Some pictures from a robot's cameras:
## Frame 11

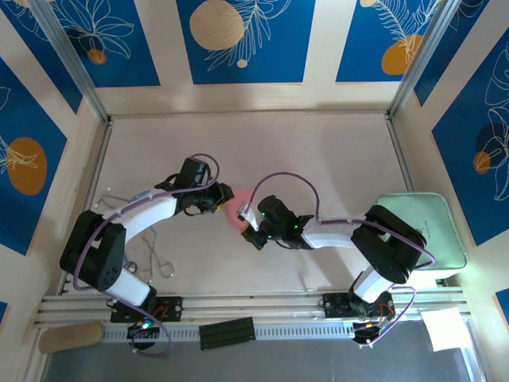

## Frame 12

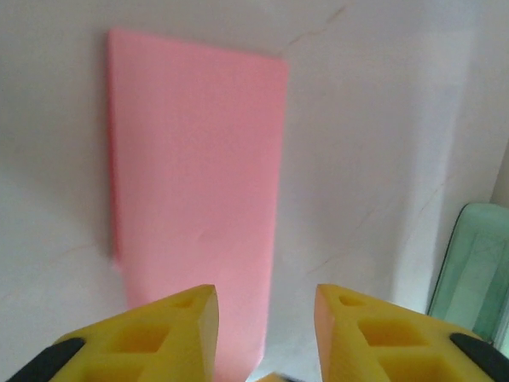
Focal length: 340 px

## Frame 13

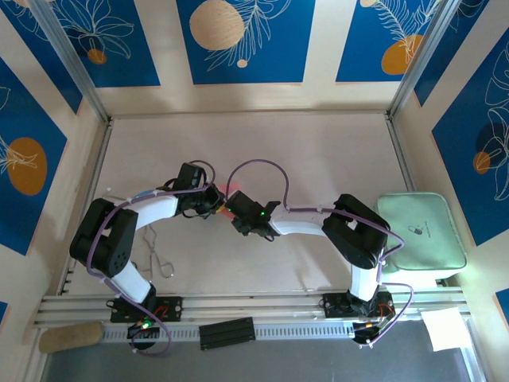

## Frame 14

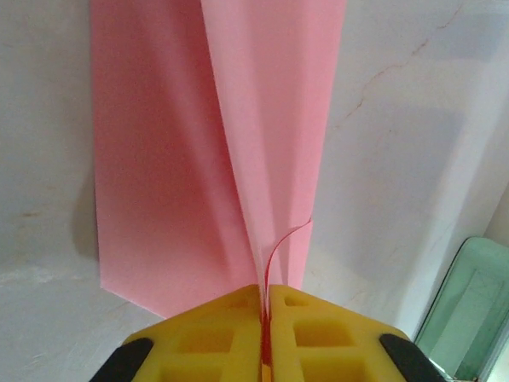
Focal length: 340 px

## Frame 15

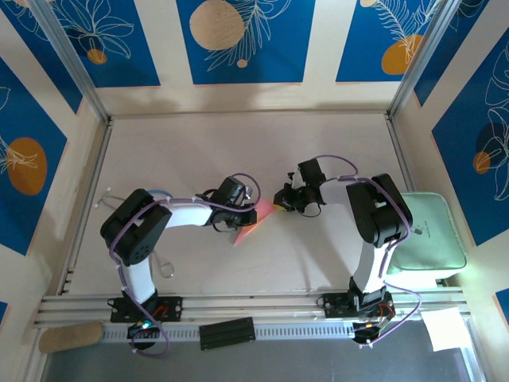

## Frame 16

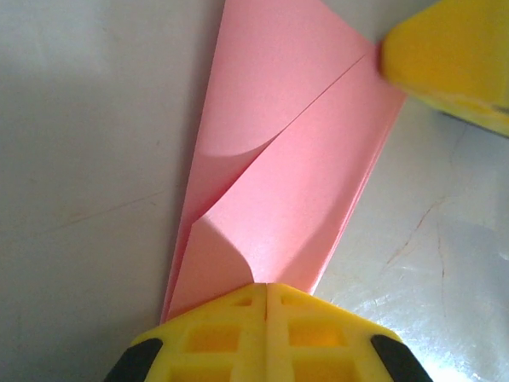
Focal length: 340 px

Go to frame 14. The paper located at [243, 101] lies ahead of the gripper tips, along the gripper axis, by forty-three millimetres.
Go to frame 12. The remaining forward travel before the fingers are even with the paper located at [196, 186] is eighty millimetres.
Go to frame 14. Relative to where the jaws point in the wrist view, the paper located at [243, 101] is forty-six millimetres up.
